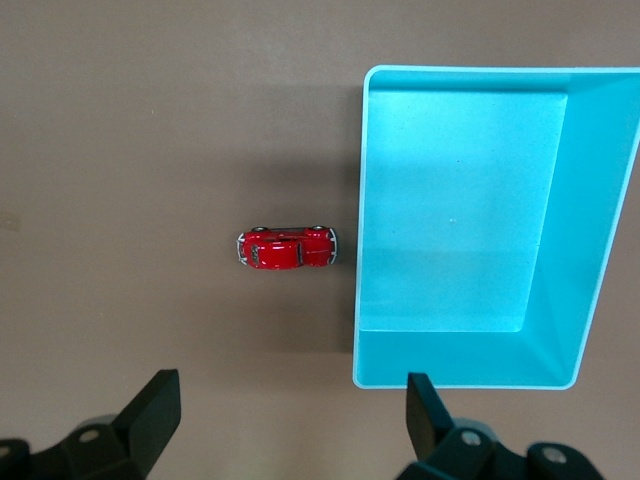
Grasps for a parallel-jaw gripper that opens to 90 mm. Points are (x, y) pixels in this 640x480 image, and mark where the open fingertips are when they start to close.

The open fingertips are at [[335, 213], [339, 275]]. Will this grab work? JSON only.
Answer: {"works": false, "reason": "slips"}

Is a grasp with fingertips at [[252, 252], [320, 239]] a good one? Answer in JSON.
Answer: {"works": false, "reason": "too_narrow"}

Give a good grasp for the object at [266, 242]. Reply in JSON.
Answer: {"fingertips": [[282, 212], [288, 277]]}

